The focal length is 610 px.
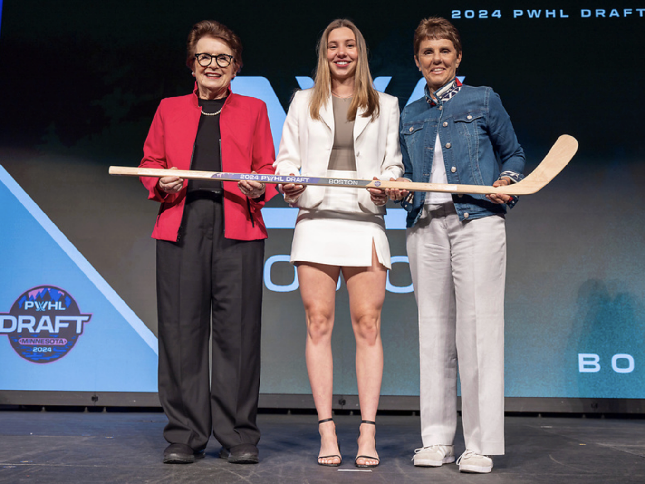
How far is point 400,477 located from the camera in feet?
6.72

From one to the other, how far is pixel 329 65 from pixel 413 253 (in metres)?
0.83

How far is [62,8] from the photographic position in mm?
4447

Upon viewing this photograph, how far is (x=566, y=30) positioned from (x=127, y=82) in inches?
121

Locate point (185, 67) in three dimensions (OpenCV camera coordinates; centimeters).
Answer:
(-97, -124, 437)

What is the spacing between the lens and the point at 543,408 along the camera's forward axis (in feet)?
13.2

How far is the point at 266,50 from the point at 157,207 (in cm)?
135

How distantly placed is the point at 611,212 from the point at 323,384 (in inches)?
106

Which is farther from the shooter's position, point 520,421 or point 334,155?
point 520,421

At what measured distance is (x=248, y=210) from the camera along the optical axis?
245 centimetres

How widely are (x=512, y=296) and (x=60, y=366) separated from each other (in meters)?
3.10

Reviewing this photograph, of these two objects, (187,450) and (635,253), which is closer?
(187,450)

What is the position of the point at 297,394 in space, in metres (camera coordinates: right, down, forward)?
(-0.17, 1.02, 4.13)

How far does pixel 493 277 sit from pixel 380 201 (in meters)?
0.51

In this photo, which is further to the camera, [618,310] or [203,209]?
[618,310]

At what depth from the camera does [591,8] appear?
4.21 meters

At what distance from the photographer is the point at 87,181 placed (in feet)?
14.3

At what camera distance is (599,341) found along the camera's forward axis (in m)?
4.03

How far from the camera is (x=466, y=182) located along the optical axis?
2.33 meters

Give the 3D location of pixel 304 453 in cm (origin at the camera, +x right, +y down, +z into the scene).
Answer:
(-7, 86, 252)

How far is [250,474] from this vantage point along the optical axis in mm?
2064
